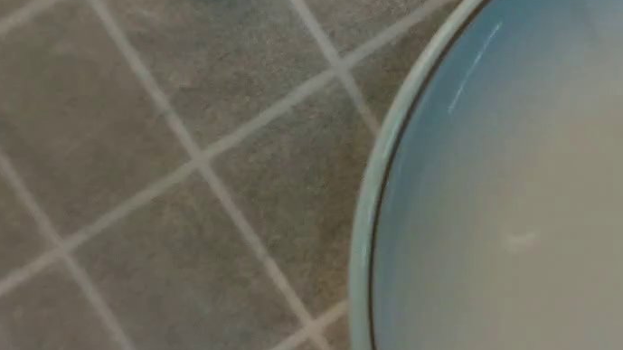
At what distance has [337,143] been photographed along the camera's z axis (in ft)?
0.639

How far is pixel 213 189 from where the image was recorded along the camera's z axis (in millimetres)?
195

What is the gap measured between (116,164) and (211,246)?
2.9 centimetres

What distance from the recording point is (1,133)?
0.638ft

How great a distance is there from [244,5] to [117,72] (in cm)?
3.3

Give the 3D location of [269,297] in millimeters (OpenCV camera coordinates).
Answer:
(-10, 29, 194)

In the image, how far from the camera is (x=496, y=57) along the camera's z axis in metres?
0.184

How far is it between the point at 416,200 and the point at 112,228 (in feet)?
0.234

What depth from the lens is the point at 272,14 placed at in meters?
0.196

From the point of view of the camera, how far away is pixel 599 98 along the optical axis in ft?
0.619

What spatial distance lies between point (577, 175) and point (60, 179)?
4.72 inches

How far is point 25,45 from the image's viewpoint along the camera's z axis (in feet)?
0.641

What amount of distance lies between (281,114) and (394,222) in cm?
3.8

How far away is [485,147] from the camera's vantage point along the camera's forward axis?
0.613 feet

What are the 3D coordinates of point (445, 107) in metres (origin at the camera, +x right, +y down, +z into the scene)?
(0.030, -0.015, 0.182)

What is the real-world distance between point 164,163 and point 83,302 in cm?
3.8

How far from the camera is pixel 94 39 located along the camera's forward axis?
7.71 inches

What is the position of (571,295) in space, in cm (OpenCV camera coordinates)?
(6.0, 2.8, 18.6)
